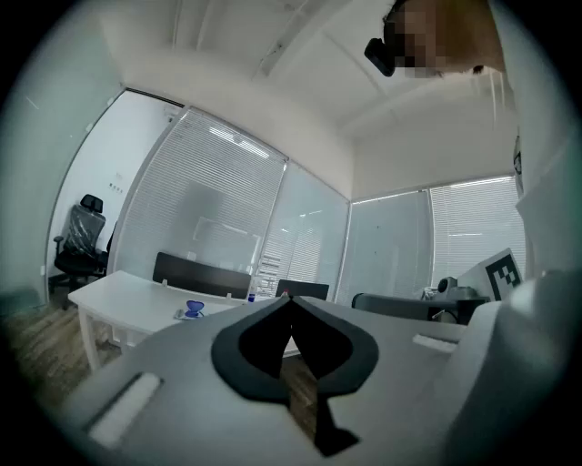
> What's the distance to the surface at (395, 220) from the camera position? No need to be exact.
55 inches.
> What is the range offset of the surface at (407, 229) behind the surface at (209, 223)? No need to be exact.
11 inches.
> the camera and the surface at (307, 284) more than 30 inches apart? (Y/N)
Y.
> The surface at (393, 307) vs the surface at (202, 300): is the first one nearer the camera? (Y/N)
Y.
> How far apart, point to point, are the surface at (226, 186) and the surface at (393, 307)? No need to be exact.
48 inches.
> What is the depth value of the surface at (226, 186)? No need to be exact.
42 inches.
